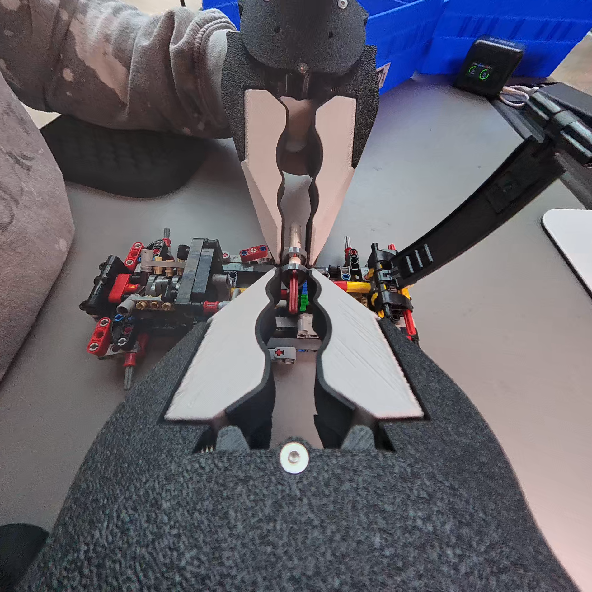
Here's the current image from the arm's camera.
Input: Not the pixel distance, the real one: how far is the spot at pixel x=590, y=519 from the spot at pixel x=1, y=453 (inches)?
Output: Around 13.6 in, point to point.
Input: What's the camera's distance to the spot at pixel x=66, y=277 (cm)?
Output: The camera is 20.8 cm from the spot at pixel x=66, y=277.
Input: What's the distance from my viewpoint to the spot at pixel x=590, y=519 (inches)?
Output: Roughly 5.7 in.
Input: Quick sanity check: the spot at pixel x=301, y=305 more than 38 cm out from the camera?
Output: No.
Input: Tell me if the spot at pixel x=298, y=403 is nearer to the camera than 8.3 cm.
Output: No.
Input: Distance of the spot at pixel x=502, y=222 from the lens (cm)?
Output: Close to 10.6 cm.
